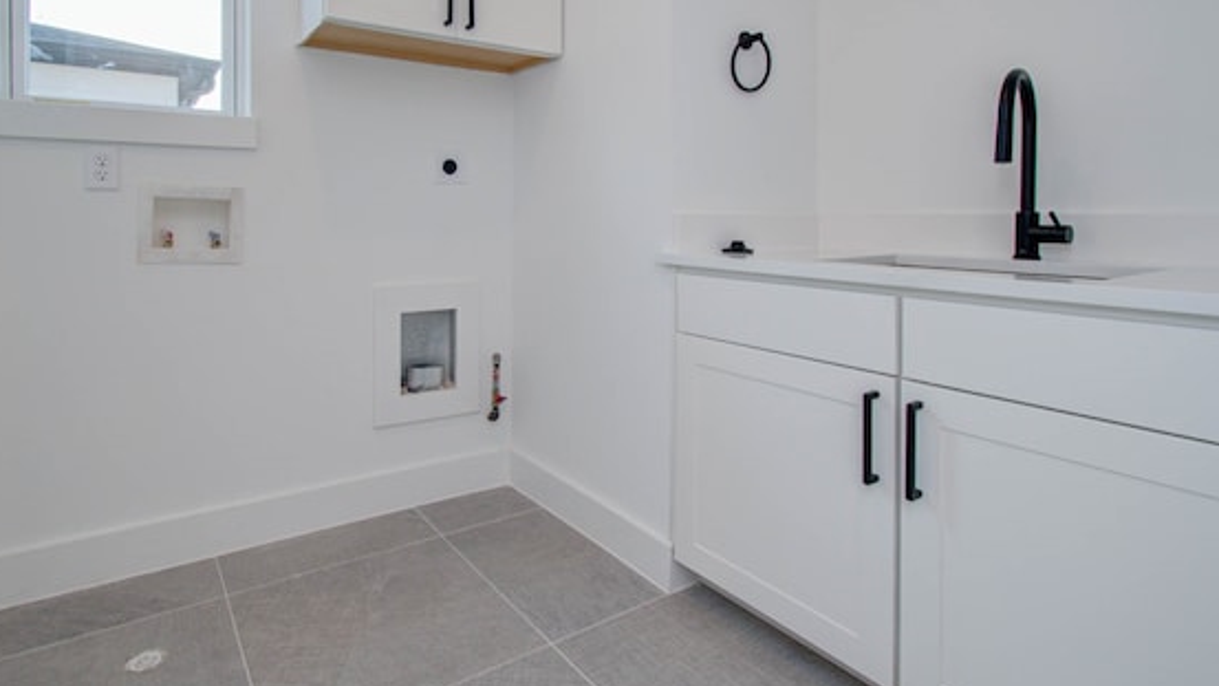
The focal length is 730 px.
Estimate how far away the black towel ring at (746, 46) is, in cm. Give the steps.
Opposite edges: (751, 30), (751, 94)
Real size ≈ 17.1 cm
Size in pixels = 94 - 30 = 64 px
Depth = focal length * real size / size in pixels = 730 * 17.1 / 64 = 195.0 cm
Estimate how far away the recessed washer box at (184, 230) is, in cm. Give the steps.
Opposite edges: (141, 228), (243, 228)
Real size ≈ 29.3 cm
Size in pixels = 243 - 141 = 102 px
Depth = focal length * real size / size in pixels = 730 * 29.3 / 102 = 209.7 cm
